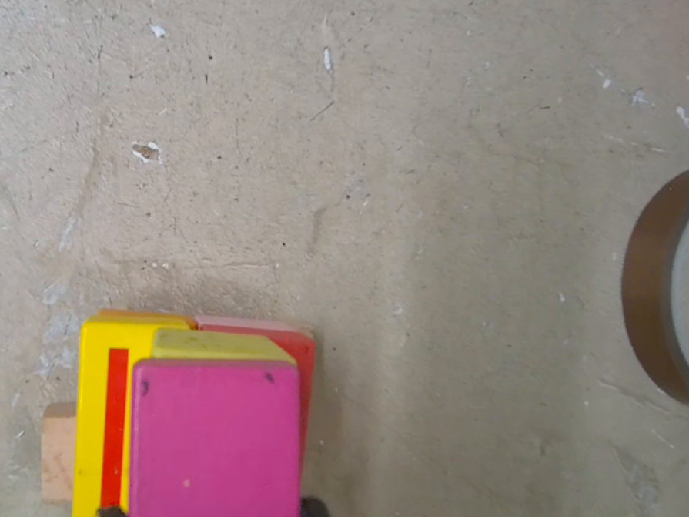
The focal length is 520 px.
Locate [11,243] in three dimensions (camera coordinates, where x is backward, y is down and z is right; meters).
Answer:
(-0.145, -0.004, -0.105)

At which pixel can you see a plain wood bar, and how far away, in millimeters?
(58, 453), 141 millimeters

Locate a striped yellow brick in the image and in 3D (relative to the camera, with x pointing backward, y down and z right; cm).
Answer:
(96, 409), at (-12.0, 3.6, -6.1)

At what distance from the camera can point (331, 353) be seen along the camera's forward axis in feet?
0.629

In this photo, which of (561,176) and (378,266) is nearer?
(378,266)

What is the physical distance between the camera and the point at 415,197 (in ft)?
0.665

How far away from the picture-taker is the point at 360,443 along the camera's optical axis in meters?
0.198

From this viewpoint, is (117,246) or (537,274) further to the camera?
(537,274)

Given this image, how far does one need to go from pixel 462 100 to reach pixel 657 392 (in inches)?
5.29

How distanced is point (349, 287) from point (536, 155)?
0.285 feet

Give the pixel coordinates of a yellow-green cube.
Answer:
(212,345)

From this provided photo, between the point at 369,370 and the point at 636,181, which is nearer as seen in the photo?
the point at 369,370

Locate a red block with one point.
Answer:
[302,355]

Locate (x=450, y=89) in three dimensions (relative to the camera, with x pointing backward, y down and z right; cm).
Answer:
(-20.7, -5.8, 3.6)

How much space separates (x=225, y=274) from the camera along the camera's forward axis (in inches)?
6.88

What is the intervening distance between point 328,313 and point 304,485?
5.7 cm

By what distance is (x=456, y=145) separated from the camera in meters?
0.208

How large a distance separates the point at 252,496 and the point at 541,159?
0.176 meters

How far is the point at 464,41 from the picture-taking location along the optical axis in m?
0.208

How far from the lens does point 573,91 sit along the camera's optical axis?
0.228m

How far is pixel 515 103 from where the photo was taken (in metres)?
0.218
